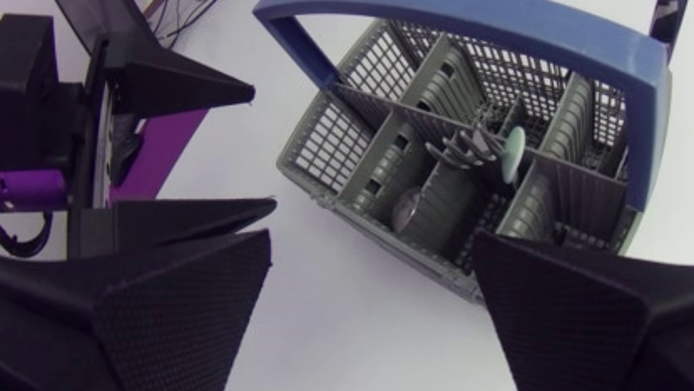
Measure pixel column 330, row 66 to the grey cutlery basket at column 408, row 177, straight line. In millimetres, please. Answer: 98
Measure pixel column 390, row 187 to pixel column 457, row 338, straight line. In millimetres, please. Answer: 129
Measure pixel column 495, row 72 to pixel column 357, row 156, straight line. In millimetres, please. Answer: 133
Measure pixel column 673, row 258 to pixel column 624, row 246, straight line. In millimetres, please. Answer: 127
